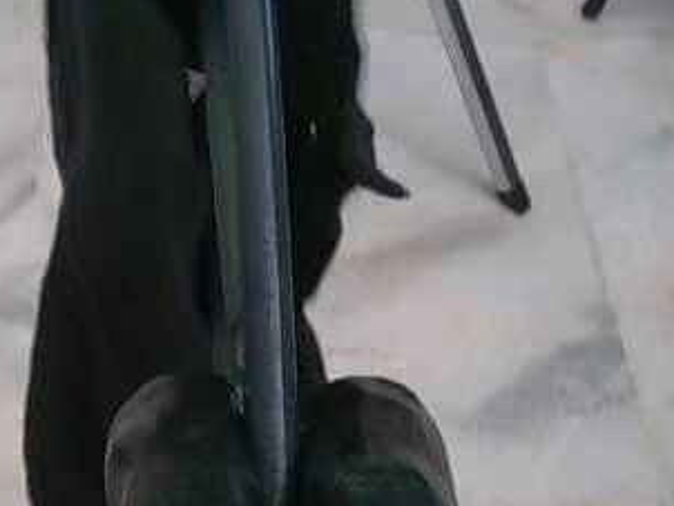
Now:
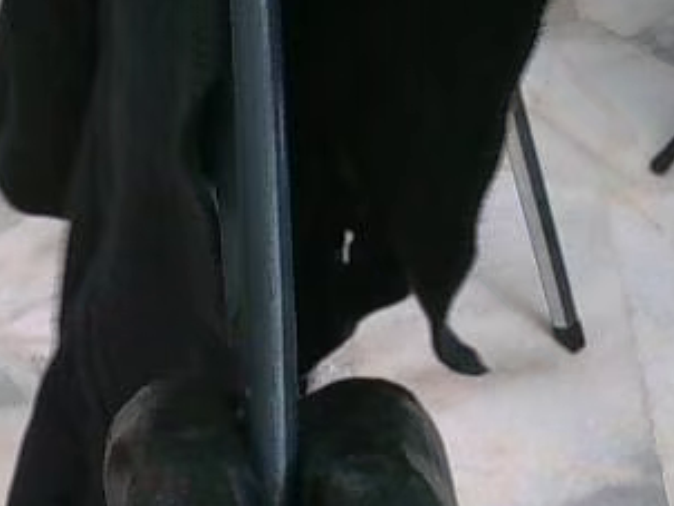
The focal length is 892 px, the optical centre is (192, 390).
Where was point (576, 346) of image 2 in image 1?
[523, 208]
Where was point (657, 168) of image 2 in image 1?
[588, 13]
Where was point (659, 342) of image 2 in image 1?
[604, 193]
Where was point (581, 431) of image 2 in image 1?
[534, 293]
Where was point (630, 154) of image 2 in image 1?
[560, 2]
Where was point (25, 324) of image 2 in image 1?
out of view
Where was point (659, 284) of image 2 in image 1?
[599, 134]
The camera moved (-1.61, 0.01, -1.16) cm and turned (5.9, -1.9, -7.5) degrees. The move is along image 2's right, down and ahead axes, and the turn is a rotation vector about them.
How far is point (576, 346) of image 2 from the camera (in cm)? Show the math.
In image 1: (523, 208)
Lens distortion: small
Corrected for the turn = (523, 208) rotated by (-5.9, 1.9, 7.5) degrees = (567, 346)
Disparity in x = 567 - 576 = -9 px, too small to triangulate
Depth by eye: about 100.8 cm
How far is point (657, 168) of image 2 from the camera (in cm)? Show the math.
In image 1: (588, 13)
Lens distortion: small
Corrected for the turn = (588, 13) rotated by (-5.9, 1.9, 7.5) degrees = (649, 167)
Disparity in x = 649 - 657 = -8 px, too small to triangulate
Depth by eye: about 116.8 cm
